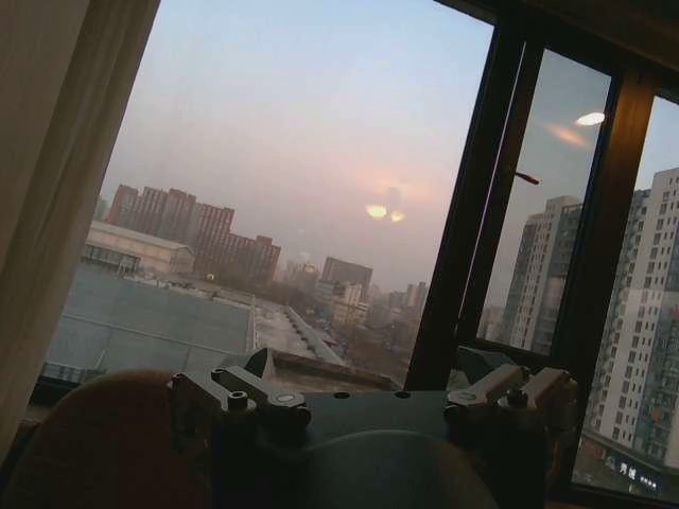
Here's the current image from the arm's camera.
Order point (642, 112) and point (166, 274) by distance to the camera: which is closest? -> point (166, 274)
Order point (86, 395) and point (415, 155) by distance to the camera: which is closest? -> point (86, 395)
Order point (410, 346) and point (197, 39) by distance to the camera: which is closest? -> point (197, 39)
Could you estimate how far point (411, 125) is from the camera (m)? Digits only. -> 1.22
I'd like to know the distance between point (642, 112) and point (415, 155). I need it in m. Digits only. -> 0.78
